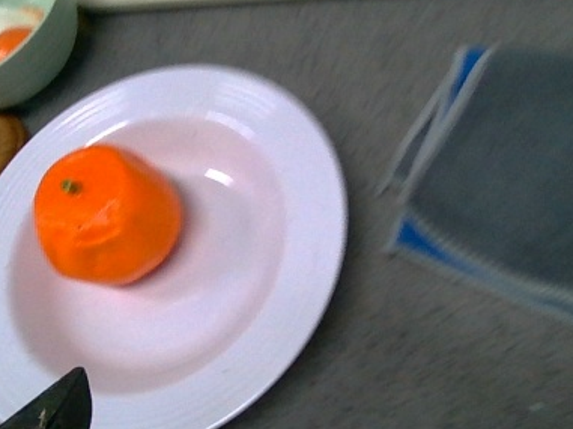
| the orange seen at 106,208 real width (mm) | 75 |
